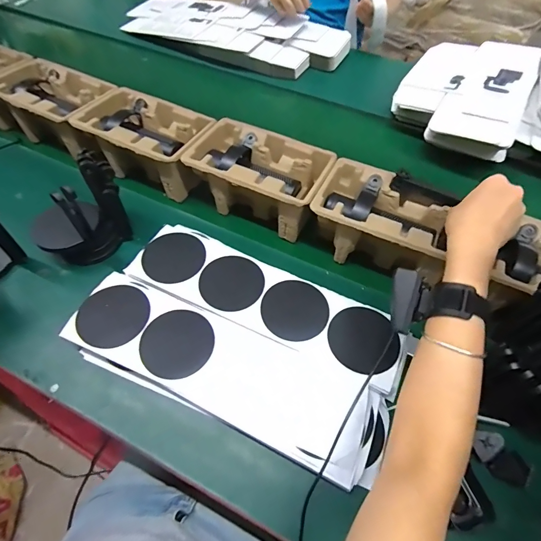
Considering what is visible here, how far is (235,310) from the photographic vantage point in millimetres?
481

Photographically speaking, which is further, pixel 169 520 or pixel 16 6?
pixel 16 6

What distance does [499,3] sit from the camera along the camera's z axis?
1496 millimetres

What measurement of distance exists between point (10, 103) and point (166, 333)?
1.883ft

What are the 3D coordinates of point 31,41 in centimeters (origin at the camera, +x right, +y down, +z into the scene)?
(-89.8, -86.0, 128.5)

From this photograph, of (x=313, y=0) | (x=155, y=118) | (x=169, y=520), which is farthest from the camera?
(x=313, y=0)

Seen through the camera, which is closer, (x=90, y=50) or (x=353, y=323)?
(x=353, y=323)

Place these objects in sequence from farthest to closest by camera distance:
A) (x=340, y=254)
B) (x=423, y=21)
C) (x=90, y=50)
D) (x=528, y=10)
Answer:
(x=423, y=21) > (x=528, y=10) > (x=90, y=50) > (x=340, y=254)

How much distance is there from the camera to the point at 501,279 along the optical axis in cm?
44.7

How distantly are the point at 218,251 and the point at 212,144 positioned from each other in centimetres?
20.6

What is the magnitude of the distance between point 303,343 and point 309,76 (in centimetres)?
80.9

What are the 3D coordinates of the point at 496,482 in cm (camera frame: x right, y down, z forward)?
(26.4, 24.7, 39.8)

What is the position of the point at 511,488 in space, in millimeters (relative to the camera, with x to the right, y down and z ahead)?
(276, 250, 392)

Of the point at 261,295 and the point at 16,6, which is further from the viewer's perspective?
the point at 16,6

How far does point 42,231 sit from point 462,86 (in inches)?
35.73

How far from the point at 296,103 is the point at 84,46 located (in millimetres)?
876

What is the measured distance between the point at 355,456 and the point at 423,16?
1.97 m

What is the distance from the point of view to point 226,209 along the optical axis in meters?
0.63

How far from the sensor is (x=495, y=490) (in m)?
0.39

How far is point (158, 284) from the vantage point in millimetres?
499

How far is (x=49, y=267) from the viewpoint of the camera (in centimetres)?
54.6

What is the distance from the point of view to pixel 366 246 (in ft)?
1.85

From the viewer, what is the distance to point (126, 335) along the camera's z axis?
45.4 centimetres
